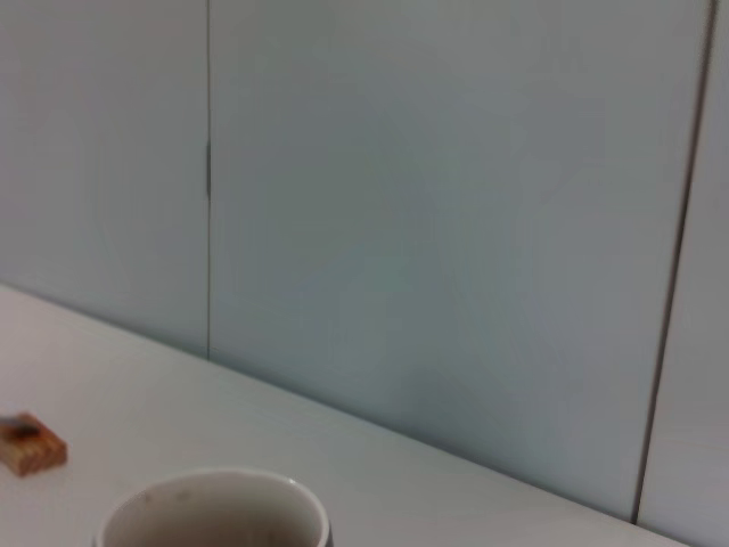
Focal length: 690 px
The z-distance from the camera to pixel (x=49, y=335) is 691 millimetres.
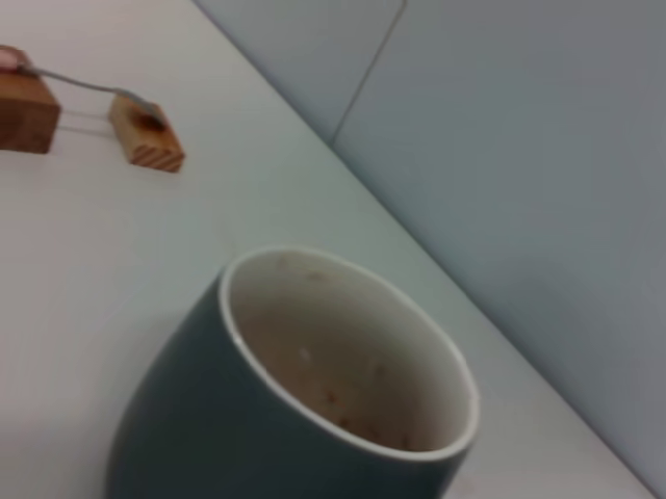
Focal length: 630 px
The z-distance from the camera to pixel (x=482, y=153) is 463 millimetres.
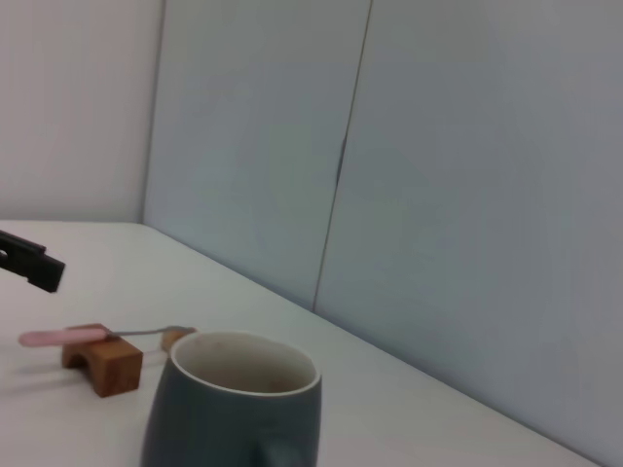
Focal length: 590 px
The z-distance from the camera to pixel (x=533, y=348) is 506 millimetres.
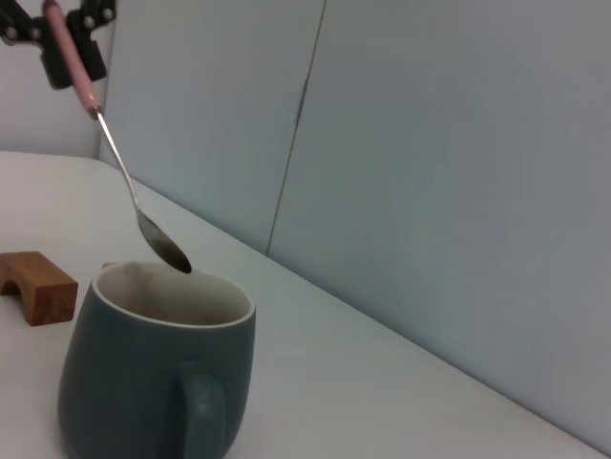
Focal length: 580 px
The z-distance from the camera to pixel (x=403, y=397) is 429 millimetres.
